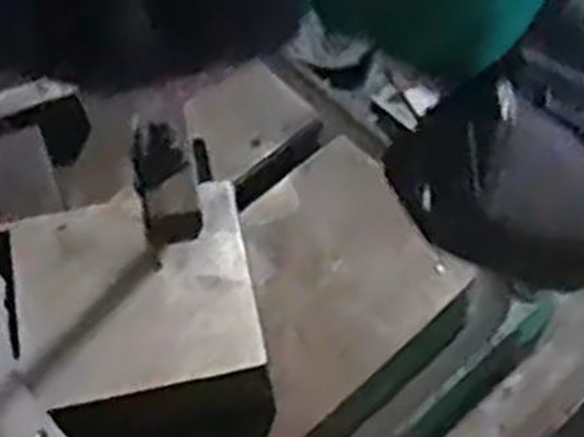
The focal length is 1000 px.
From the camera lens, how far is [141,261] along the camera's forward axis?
558 mm

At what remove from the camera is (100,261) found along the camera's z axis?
1.830ft

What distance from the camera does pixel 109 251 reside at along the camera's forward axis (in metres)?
0.560

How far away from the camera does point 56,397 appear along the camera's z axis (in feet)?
1.700

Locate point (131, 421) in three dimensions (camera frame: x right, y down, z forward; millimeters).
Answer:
(-94, 119, 588)

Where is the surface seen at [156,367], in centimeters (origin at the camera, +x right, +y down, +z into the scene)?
(-7.1, 7.8, 52.8)

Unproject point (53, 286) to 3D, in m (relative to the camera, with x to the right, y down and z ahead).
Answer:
(-0.129, 0.037, 0.550)

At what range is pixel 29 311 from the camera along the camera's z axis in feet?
1.778

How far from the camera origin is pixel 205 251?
22.01 inches

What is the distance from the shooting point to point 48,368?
0.528m

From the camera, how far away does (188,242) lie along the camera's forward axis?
56.2cm

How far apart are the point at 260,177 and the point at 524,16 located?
1.530 ft

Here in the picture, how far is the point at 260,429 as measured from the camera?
58.9 cm

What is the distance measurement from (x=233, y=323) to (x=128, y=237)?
79 millimetres
